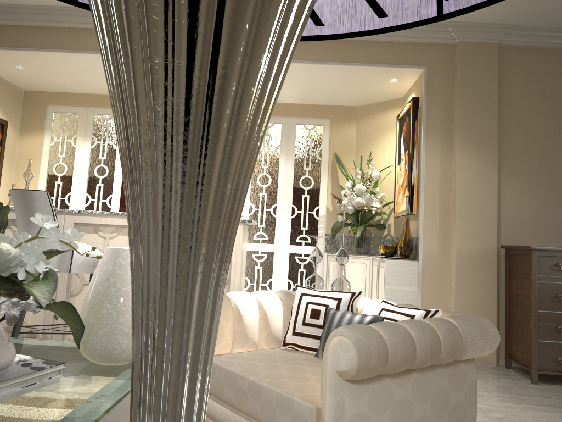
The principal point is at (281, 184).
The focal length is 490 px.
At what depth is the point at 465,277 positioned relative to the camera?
3.33 metres

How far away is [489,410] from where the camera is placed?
2.34 m

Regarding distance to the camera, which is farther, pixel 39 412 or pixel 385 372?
pixel 39 412

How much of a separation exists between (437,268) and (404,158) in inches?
36.1

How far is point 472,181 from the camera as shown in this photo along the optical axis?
11.2 ft

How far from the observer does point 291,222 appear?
4555 mm

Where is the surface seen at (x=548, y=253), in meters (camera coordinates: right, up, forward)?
(1.62, -0.42, 2.94)

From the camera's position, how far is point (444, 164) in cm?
348

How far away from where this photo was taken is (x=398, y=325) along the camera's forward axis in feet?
4.24

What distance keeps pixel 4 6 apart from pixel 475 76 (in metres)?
3.53

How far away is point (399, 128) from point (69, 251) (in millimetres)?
2761

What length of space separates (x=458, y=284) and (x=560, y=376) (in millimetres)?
810

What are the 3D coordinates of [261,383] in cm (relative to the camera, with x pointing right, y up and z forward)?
(-6, -57, 140)

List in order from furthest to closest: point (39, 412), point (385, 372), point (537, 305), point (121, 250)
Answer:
point (39, 412)
point (537, 305)
point (121, 250)
point (385, 372)

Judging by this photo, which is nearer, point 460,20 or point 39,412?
point 460,20

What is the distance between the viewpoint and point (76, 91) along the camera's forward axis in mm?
4696

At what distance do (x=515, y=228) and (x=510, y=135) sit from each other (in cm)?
66

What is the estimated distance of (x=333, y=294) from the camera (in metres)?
1.82

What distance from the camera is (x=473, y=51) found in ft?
11.5

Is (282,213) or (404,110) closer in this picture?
(404,110)

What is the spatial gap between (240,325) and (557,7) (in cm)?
297

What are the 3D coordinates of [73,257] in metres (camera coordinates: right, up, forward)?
(-1.05, -0.37, 2.45)

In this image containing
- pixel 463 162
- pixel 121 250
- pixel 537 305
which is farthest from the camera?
pixel 463 162
